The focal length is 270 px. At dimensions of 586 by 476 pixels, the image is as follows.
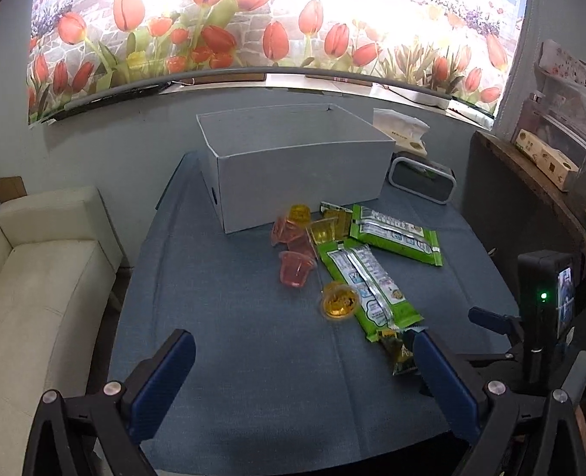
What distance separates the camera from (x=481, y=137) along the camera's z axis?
641 mm

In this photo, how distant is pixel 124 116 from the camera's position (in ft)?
1.858

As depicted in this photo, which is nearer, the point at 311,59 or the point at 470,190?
the point at 311,59

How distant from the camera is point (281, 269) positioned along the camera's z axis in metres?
0.306

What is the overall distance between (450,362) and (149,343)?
280 mm

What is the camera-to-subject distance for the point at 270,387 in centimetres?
22.5

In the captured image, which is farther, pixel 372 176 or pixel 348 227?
pixel 372 176

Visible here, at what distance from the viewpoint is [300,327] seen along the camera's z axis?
27.6 cm

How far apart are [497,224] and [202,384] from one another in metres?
1.324

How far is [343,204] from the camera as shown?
1.451 feet

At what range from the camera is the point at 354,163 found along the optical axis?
0.392 metres

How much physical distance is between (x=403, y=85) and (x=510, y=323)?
0.662 metres

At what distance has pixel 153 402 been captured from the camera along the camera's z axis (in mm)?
67

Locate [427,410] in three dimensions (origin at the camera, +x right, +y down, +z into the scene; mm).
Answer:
(139, 179, 206)

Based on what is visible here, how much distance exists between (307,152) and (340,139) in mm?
226

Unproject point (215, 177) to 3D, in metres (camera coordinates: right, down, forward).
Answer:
(-0.103, -0.080, 0.335)

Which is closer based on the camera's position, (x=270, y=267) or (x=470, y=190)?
(x=270, y=267)

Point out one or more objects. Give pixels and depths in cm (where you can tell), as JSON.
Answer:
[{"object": "white box", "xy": [293, 171], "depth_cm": 35.3}, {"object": "cluttered wooden shelf", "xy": [556, 197]}, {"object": "blue-clothed table", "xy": [247, 365], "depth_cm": 24.0}, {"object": "tissue pack", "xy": [399, 128], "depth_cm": 50.6}, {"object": "cream sofa", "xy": [31, 279]}, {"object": "dark grey-rimmed container", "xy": [422, 176], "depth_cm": 47.1}]
